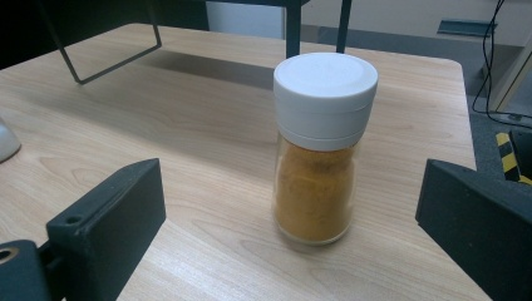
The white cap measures 6 cm across.
